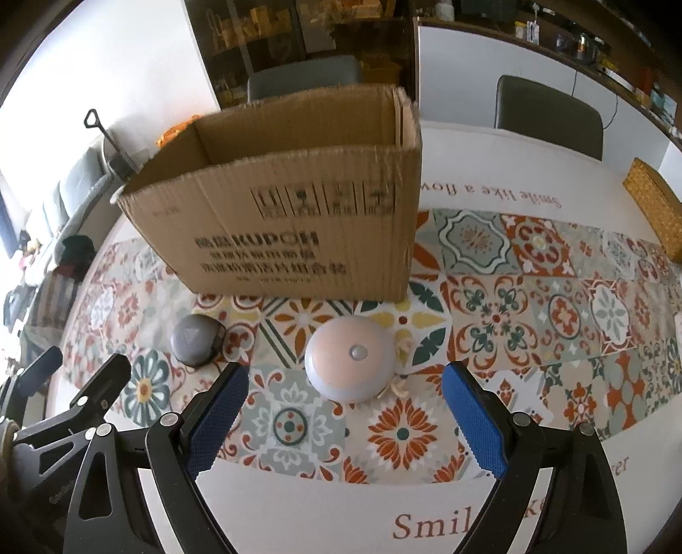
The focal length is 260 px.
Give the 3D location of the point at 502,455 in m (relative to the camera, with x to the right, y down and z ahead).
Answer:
(0.046, 0.047, 0.055)

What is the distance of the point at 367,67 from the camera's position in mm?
759

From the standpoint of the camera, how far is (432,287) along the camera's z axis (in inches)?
9.70

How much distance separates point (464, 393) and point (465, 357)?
135 mm

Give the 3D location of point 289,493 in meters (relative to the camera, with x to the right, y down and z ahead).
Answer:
(-0.045, 0.162, 0.164)

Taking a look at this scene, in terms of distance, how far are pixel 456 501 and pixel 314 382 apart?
15.4 centimetres

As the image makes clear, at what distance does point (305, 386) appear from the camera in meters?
0.211

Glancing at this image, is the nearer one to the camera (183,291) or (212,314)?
(212,314)

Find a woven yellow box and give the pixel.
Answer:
(654, 207)

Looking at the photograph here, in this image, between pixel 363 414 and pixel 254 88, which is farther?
pixel 254 88

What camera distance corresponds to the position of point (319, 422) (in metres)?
0.194

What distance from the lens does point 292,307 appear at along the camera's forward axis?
0.829ft

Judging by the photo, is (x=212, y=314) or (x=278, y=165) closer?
(x=278, y=165)

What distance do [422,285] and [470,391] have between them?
173mm

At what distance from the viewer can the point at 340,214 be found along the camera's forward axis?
0.151m

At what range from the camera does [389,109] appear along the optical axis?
0.205 meters

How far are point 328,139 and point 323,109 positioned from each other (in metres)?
0.036

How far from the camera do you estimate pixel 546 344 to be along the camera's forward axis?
0.650ft
